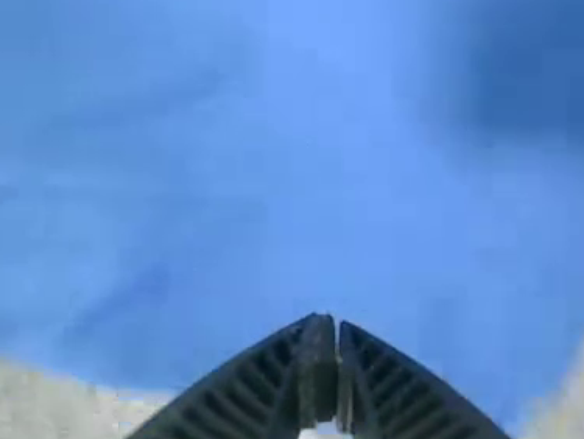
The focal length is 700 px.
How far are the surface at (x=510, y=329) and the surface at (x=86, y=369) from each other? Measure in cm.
13.1
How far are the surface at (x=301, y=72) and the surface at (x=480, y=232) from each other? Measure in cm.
6.7
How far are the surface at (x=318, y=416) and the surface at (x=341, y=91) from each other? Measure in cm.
9.4
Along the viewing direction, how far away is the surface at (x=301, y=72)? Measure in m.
0.185
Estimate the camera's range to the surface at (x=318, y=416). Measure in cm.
12.0
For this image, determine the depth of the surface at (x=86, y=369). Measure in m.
0.227
